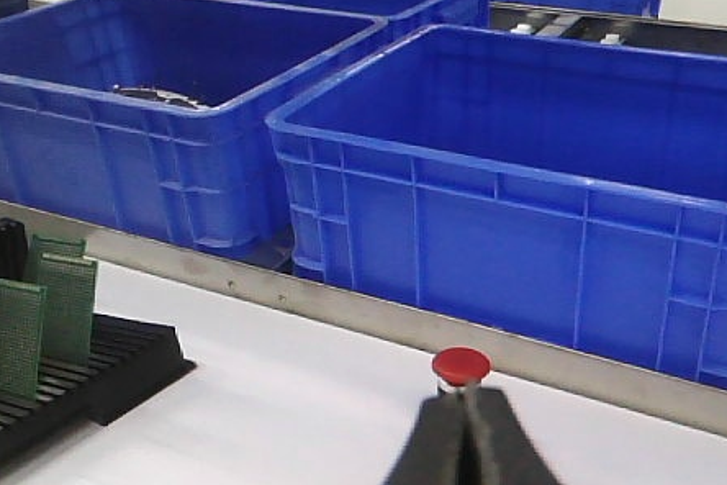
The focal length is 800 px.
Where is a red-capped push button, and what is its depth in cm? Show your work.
Location: (460, 366)
Endpoints: (438, 374), (487, 357)
Span in pixels = sqrt((487 - 438)**2 + (374 - 357)**2) = 52 px
Real span ~ 3.5 cm
Depth = focal length * real span / span in pixels = 800 * 3.5 / 52 = 53.8 cm
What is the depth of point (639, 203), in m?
0.551
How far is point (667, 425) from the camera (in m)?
0.601
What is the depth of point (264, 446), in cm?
55.6
